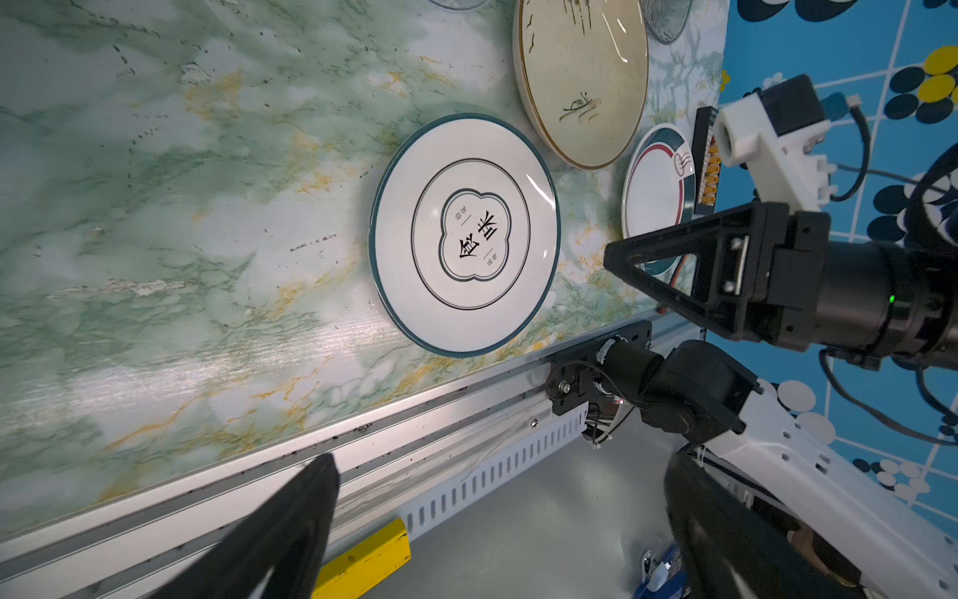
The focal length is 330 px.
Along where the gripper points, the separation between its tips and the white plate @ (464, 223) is twenty-one centimetres.
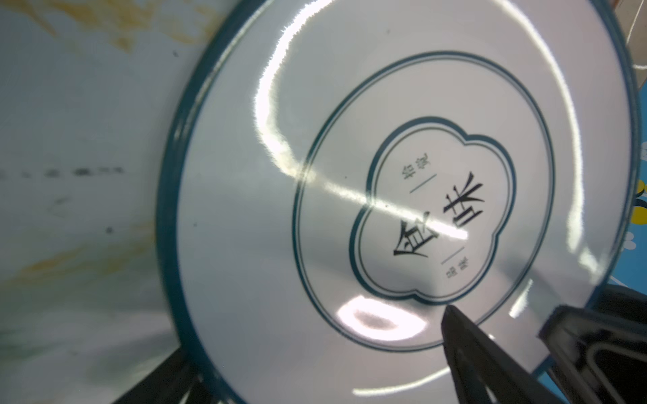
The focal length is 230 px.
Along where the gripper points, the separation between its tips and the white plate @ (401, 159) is two centimetres.
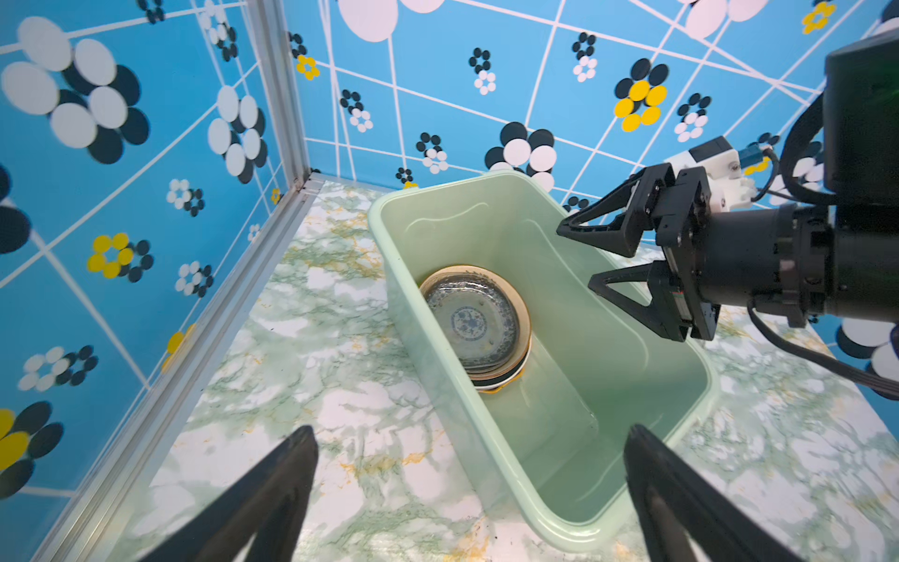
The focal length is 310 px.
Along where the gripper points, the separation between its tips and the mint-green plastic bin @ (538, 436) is twenty-two centimetres.
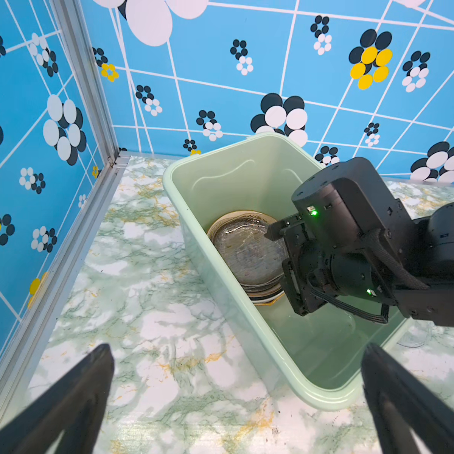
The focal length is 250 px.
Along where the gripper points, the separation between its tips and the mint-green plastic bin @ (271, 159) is forty-three centimetres.
